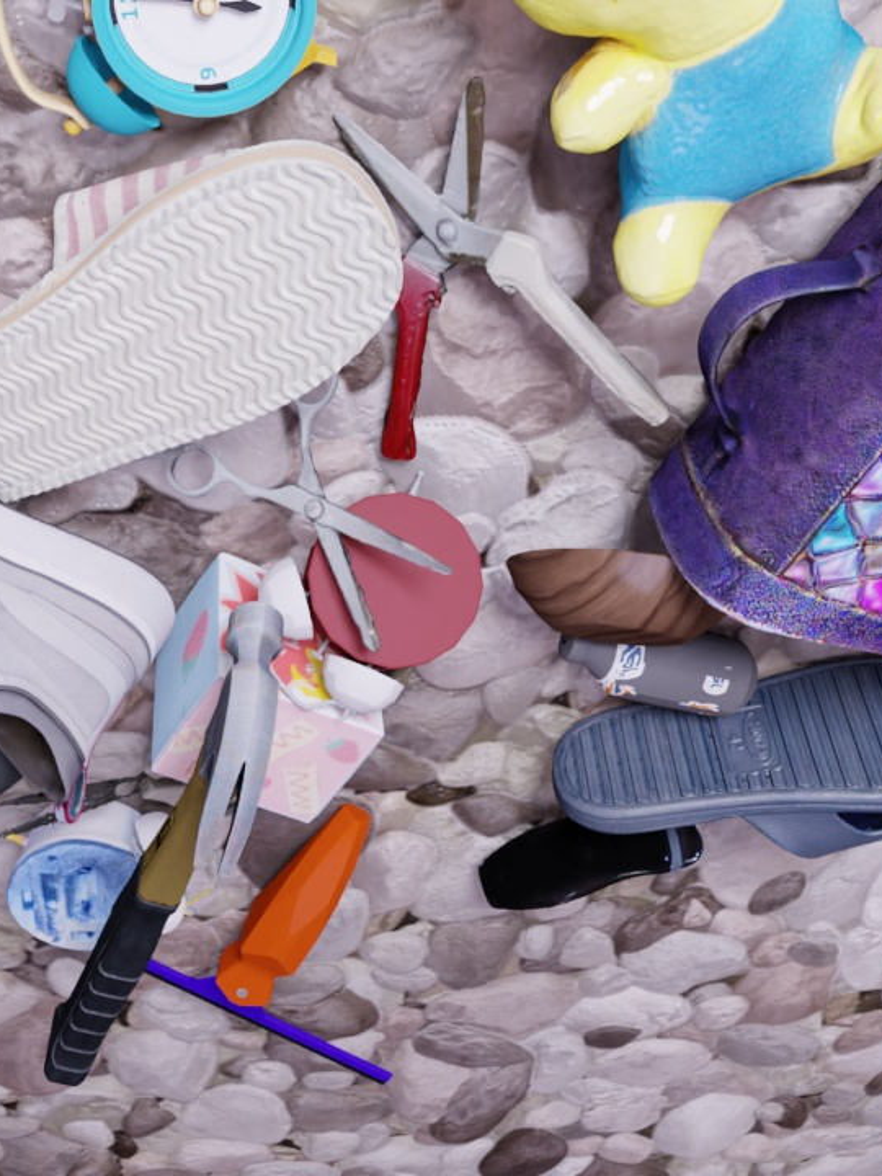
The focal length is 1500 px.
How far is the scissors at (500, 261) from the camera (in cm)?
66.3
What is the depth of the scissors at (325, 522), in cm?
69.6
